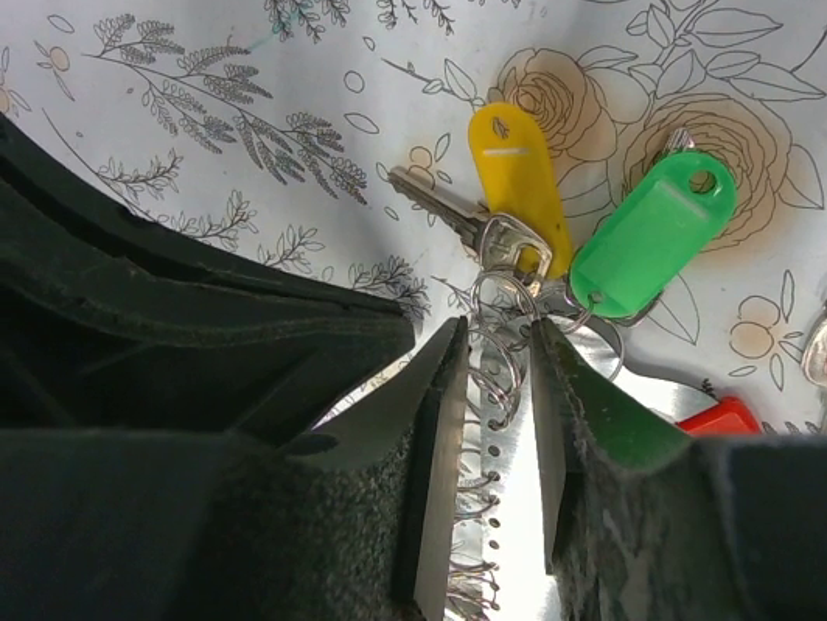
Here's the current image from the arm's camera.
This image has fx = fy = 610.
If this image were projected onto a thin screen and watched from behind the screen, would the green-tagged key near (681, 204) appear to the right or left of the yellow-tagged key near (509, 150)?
left
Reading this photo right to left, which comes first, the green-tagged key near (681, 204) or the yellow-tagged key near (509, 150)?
the green-tagged key
